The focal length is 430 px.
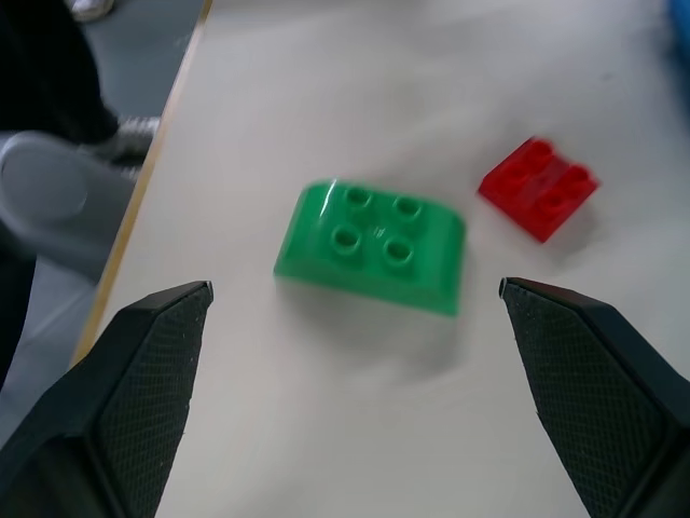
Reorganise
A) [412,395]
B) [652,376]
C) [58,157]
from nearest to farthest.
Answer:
1. [652,376]
2. [412,395]
3. [58,157]

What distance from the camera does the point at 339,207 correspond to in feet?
0.491

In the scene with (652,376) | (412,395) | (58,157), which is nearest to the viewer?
(652,376)

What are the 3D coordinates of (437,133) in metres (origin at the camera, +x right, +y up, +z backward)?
(0.045, 0.057, -0.193)

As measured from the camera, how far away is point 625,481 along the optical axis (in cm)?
6.3

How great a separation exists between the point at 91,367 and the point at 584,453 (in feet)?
0.265

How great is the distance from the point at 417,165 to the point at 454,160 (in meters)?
0.017

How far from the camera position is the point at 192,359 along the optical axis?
8.9 cm

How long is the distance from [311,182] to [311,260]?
1.86 inches

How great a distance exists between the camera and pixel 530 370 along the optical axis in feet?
0.299

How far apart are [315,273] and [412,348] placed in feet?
0.139

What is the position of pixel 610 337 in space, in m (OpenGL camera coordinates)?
(0.044, -0.013, -0.068)

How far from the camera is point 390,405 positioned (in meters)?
0.138

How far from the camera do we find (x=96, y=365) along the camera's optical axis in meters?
0.062

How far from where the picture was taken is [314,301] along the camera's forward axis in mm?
156

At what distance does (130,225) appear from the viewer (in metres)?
0.174

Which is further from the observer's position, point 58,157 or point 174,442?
point 58,157

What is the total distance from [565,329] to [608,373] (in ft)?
0.039

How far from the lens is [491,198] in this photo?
6.69 inches

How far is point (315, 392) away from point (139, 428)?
0.269 feet

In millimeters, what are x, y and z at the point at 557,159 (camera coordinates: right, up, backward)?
(88, 40, -169)

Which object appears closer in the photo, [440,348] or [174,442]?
[174,442]
